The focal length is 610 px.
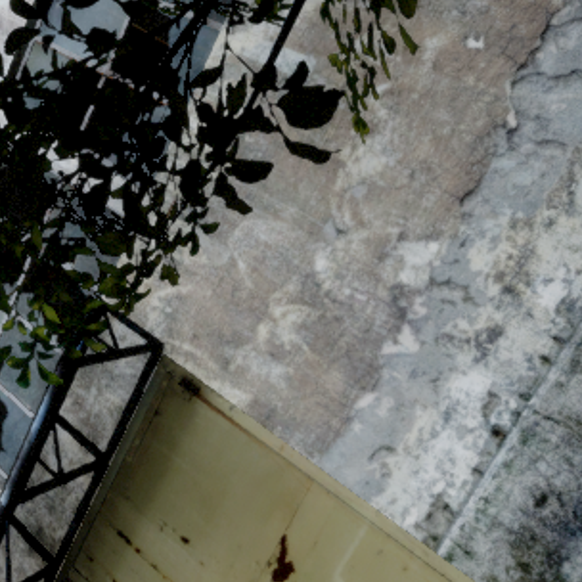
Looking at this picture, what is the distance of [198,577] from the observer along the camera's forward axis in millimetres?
6248

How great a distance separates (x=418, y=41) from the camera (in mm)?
5296

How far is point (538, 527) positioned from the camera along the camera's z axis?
5.17 m

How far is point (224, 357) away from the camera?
6078 millimetres

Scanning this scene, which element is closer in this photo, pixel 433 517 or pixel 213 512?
pixel 433 517

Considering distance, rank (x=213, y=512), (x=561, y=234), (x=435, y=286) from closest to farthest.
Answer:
(x=561, y=234) → (x=435, y=286) → (x=213, y=512)

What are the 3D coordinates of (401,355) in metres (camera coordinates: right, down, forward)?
(0.89, 0.53, 5.47)

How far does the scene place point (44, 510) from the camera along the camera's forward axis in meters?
6.99

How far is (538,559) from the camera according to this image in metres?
5.19

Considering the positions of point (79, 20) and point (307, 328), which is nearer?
point (307, 328)

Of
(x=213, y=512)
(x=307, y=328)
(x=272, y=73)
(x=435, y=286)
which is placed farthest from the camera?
(x=213, y=512)

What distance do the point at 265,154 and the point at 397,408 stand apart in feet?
8.53

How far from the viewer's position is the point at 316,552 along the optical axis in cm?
579

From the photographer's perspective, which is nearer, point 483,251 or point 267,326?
point 483,251

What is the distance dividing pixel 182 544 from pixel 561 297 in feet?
13.9

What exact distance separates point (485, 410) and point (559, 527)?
0.96 meters

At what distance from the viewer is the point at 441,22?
17.1ft

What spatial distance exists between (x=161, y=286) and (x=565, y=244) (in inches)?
145

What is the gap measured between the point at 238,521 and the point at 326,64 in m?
4.41

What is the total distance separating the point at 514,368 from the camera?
5.17 metres

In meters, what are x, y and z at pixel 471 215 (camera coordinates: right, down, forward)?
(1.43, -0.64, 5.22)

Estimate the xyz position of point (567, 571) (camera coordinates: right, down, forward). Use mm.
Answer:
(2016, 2077, 5120)

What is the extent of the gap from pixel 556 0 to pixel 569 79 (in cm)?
63
